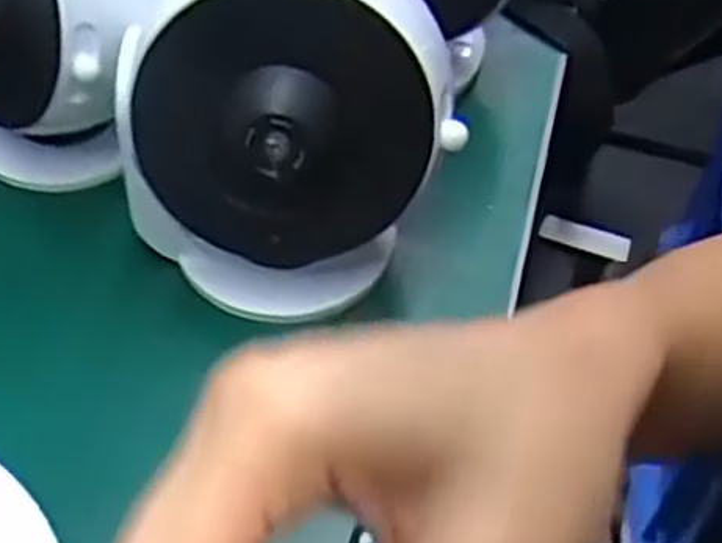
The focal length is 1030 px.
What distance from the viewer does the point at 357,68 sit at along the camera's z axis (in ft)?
1.03

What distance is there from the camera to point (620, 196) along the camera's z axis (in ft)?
4.50

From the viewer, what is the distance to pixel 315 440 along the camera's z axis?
157mm

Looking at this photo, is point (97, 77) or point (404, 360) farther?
point (97, 77)

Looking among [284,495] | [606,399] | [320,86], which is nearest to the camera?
[284,495]

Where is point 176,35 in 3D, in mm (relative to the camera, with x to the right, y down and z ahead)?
(-57, -73, 315)

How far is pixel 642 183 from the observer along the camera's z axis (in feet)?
4.46

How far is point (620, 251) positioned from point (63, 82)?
0.37 meters

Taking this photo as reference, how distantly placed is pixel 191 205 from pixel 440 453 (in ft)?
0.65

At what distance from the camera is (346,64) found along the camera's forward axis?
313 millimetres

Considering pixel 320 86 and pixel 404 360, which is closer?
pixel 404 360

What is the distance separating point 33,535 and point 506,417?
11.2cm

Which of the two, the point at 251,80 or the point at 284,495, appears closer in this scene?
the point at 284,495

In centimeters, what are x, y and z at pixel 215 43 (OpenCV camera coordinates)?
(-4.5, -7.0, 31.5)

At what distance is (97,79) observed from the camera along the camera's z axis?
0.35 metres

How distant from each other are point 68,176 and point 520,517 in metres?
0.29

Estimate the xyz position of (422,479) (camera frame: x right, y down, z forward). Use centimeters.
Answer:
(0.9, 3.2, 16.1)

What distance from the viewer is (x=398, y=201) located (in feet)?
1.11

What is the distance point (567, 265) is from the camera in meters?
0.61

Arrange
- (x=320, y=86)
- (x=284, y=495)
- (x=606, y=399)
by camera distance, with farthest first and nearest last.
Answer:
(x=320, y=86) > (x=606, y=399) > (x=284, y=495)

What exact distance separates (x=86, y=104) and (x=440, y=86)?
12.8 cm

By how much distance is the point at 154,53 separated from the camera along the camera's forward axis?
32.0cm

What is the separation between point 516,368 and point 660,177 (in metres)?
1.24
